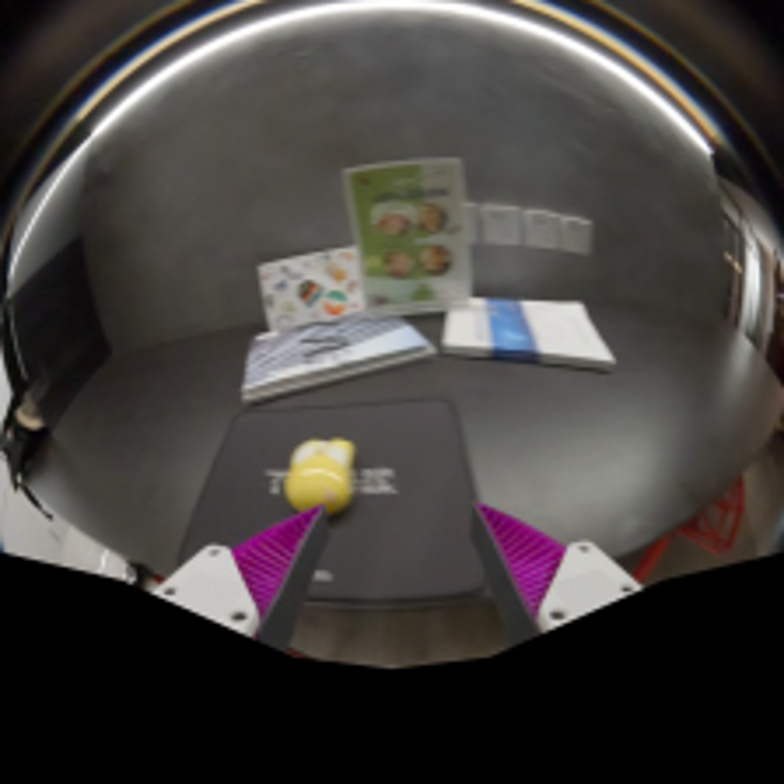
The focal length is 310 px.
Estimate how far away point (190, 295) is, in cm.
62.0
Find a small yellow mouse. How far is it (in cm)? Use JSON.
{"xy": [323, 470], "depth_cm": 25.8}
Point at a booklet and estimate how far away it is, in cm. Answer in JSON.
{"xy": [337, 355], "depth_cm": 48.6}
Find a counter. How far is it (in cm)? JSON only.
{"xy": [141, 386], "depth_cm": 49.0}
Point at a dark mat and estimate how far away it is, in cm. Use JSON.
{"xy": [369, 463], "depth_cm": 31.6}
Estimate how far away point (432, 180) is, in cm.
45.2
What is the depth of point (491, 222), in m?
0.56
